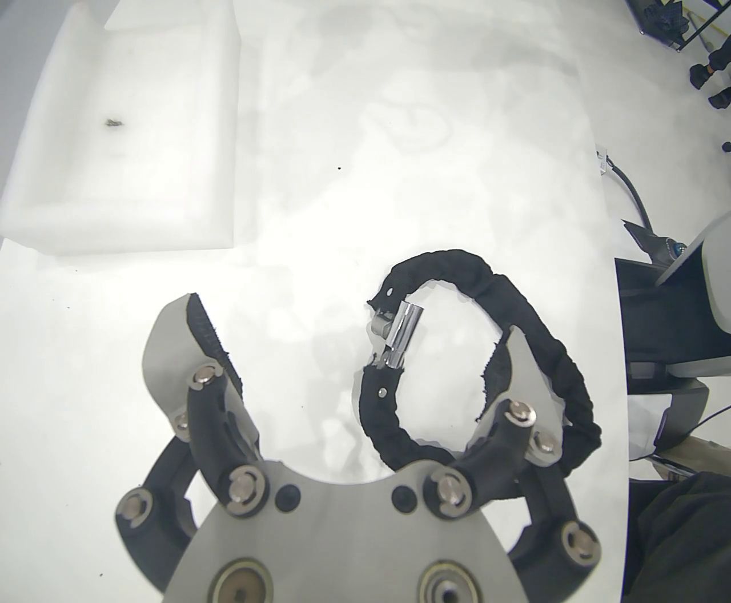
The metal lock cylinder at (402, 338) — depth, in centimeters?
20.0cm
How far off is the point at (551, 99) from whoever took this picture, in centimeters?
31.6cm
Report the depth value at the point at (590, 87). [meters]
1.247m
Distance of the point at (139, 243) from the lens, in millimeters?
214mm
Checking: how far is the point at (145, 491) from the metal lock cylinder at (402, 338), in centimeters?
16.3cm
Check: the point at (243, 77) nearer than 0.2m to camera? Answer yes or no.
No
